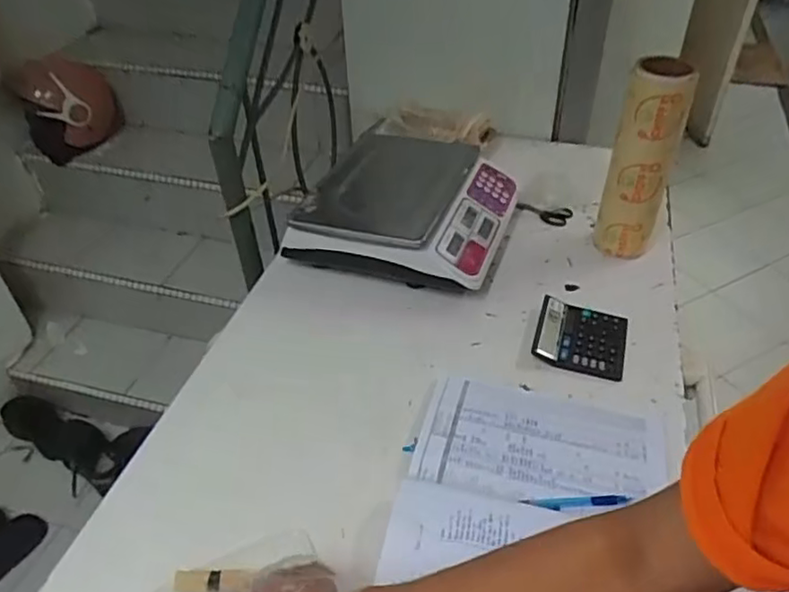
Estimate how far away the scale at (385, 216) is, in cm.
108.0
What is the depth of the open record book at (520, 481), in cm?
70.7
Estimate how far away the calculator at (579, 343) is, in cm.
93.3
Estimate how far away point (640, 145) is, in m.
0.964
